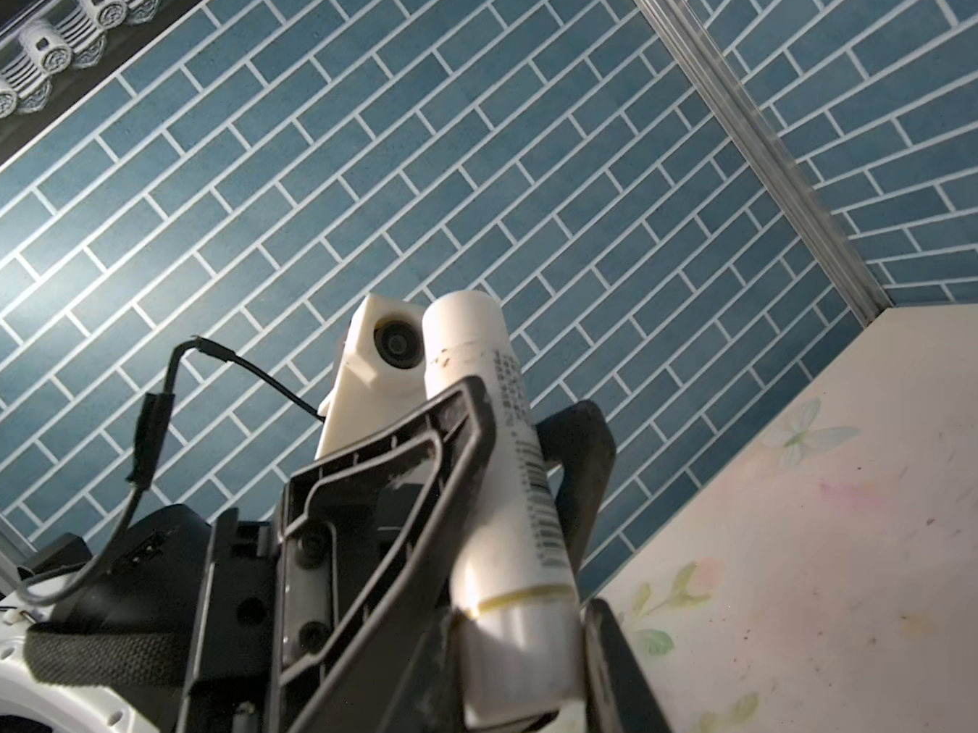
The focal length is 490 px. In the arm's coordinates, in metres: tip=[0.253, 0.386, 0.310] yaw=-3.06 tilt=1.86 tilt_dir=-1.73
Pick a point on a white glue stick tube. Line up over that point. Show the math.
White glue stick tube: pixel (511, 577)
Spot straight below the gripper: (511, 627)
Offset right in the picture ≈ 0.007 m
Offset up in the picture ≈ -0.003 m
Picture right, in the arm's axes = (cos(yaw), sin(yaw)) = (cos(-3.06), sin(-3.06)) = (-0.997, -0.082)
Picture up, in the arm's axes = (-sin(yaw), cos(yaw)) = (0.082, -0.997)
Move = offset right × picture right + offset up × picture up = 0.007 × (-0.997, -0.082) + (-0.003) × (0.082, -0.997) = (-0.007, 0.002) m
Goal = tip + move = (0.253, 0.386) + (-0.007, 0.002) = (0.246, 0.388) m
Distance to move = √((-0.007)² + 0.002²) = 0.007 m
Already lined up (within 0.02 m)? 0.007 < 0.02, so yes
